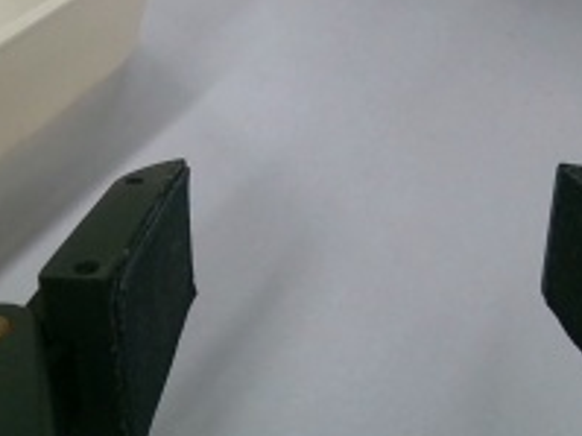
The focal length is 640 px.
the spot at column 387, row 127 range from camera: 205 mm
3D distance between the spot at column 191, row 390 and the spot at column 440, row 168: 105 mm
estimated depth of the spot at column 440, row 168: 203 mm
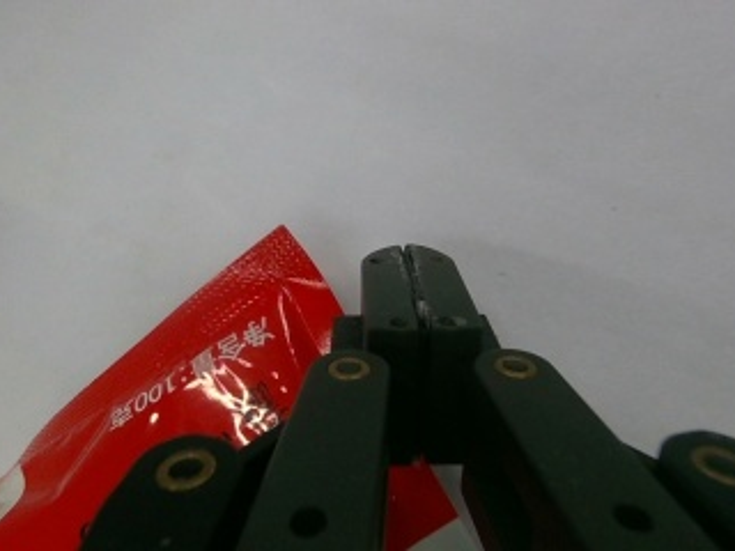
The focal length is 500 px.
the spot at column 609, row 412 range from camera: 99 mm
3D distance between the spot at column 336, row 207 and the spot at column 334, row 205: 1 mm
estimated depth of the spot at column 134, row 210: 137 mm
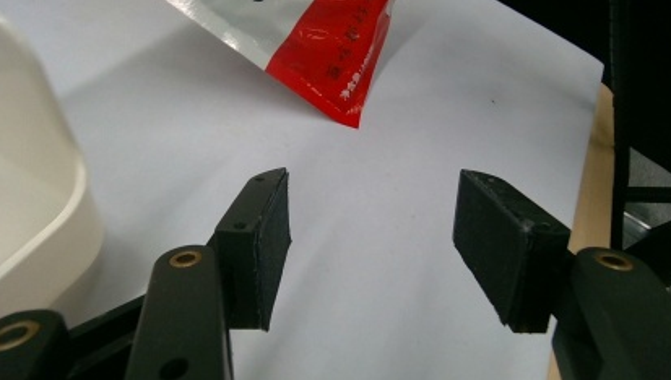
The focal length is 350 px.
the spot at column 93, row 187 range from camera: 164 mm
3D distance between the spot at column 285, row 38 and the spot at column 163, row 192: 127 mm
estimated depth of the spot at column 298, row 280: 167 mm
